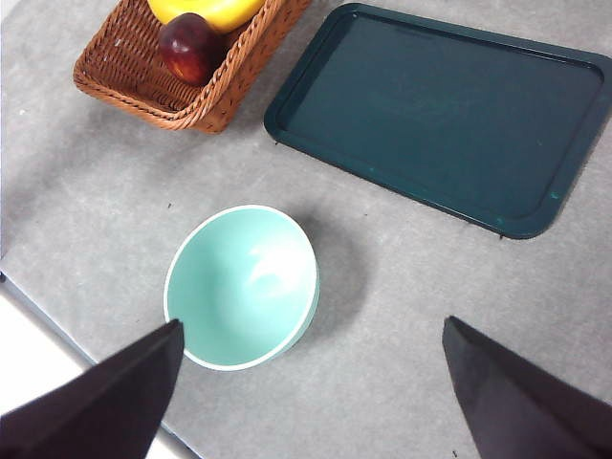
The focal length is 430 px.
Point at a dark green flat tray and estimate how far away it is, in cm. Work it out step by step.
Pixel: (445, 115)
Endpoints: (308, 44), (587, 160)
Size in pixels = sqrt((587 - 308)^2 + (160 - 44)^2) = 302 px
True size ≈ 27.3 cm
Depth = focal length * true size / size in pixels = 430 * 27.3 / 302 = 38.9 cm
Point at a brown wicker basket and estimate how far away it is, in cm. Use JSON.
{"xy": [135, 76], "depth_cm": 49.0}
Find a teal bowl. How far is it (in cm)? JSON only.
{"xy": [241, 286], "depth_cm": 36.4}
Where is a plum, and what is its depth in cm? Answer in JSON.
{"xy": [189, 46], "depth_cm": 41.0}
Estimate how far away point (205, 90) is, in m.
0.376
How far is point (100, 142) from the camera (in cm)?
49.1
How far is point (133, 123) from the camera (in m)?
0.485
